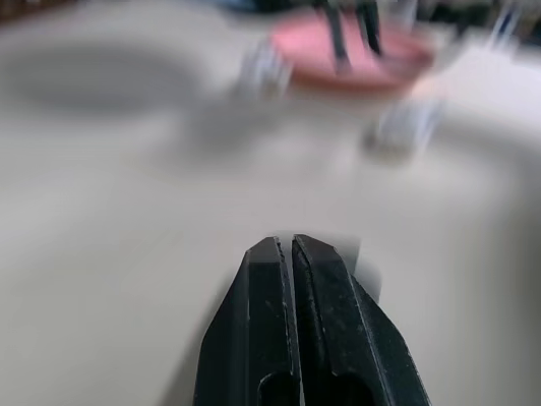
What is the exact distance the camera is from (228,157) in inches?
12.20

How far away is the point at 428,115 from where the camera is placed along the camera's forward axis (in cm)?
34.2

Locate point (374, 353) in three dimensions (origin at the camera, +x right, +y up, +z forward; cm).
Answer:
(1.6, -2.3, 6.0)

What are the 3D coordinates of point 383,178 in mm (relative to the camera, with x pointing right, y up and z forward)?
(84, 18, 301)

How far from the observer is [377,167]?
31.1 centimetres

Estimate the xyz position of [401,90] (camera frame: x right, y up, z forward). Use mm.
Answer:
(133, 115, 416)

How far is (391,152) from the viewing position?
12.94 inches

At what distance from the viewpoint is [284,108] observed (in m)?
0.38

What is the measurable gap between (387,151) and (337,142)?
4.1 centimetres

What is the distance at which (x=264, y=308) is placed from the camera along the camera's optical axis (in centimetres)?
6.5

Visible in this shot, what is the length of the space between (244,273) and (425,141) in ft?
1.01

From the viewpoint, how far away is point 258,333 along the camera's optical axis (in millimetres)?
61

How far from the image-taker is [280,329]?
62 millimetres

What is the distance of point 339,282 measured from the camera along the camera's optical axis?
0.07m
